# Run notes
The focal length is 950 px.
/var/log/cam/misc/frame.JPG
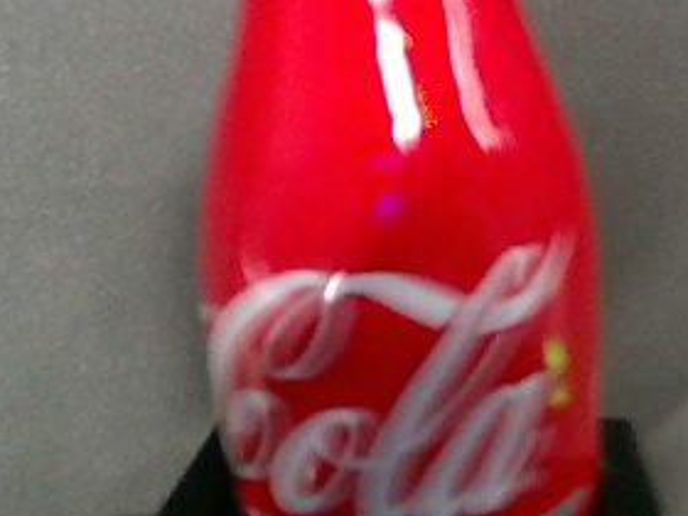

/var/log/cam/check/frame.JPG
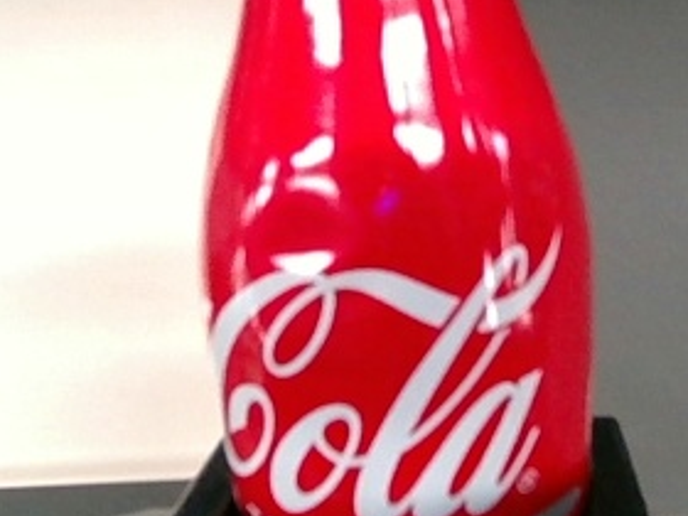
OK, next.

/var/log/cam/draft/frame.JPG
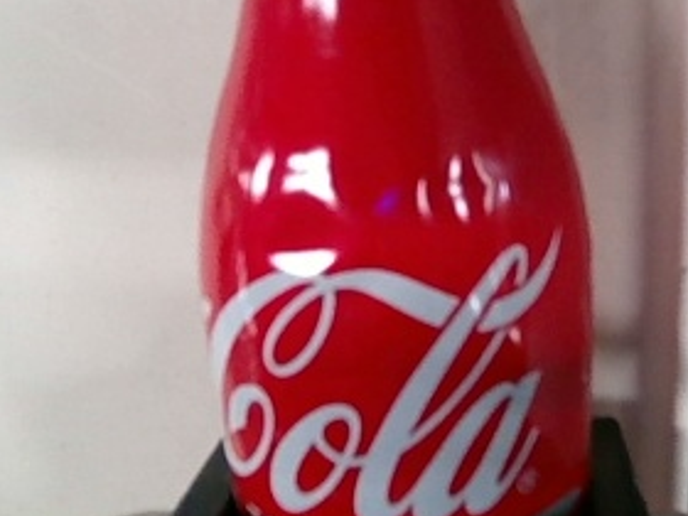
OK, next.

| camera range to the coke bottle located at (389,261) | 9.6 centimeters. |
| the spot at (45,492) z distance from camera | 22.2 centimeters. |
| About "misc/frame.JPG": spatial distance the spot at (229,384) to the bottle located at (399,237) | 2.9 centimeters. |
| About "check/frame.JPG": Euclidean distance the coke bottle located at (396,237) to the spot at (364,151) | 0.9 centimeters. |
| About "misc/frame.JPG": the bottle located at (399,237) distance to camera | 10.6 centimeters. |
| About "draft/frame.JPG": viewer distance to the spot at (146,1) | 17.8 centimeters. |
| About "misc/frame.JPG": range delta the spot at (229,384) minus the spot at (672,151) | -2.4 centimeters. |
